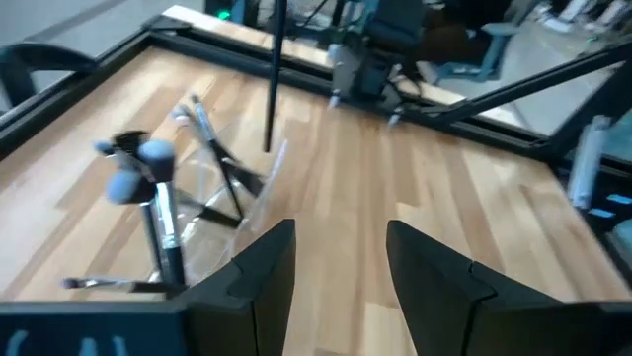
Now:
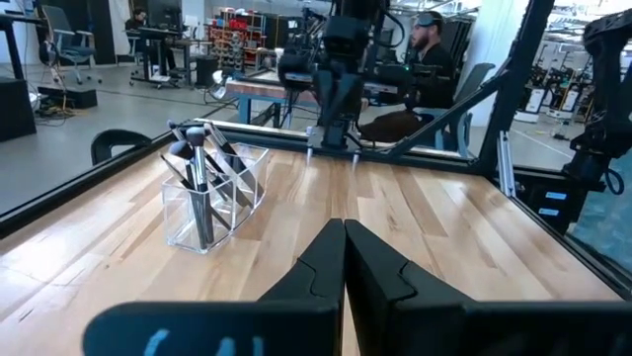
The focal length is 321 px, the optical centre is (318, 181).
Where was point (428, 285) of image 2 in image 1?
on the gripper
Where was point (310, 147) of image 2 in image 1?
[336, 95]
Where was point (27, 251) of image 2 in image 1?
out of view
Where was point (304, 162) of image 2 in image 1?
[326, 121]
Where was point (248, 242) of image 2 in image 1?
hidden
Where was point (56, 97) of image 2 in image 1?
out of view
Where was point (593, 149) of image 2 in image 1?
out of view
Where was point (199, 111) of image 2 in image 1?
out of view
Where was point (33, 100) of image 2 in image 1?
out of view
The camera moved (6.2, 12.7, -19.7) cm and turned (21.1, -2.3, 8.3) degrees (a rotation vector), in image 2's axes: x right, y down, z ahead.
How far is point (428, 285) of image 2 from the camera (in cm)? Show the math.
In image 1: it moves with the camera, so can't triangulate
Depth ≈ 6.4 cm
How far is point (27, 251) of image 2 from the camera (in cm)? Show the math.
In image 1: out of view, so can't triangulate
Depth ≈ 33.4 cm
